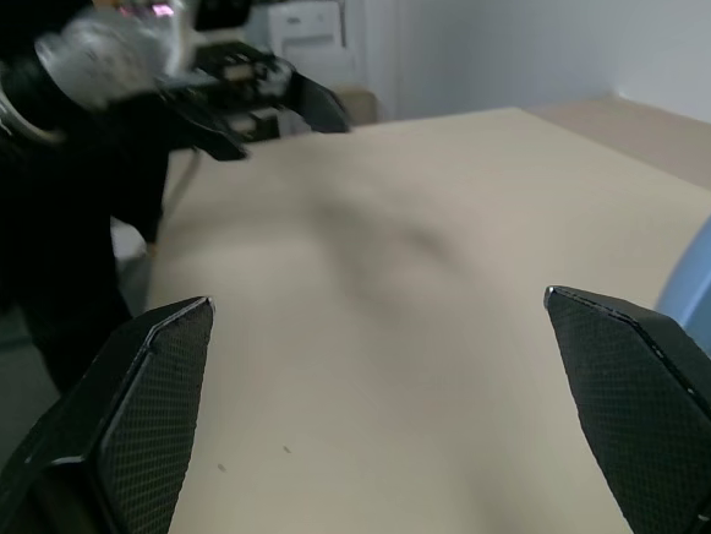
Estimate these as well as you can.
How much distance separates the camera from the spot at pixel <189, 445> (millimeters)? 83 mm
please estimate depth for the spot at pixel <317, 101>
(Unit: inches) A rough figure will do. 12 in
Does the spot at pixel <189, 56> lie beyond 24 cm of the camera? yes
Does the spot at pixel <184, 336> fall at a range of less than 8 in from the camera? yes
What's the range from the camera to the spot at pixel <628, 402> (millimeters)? 75 mm
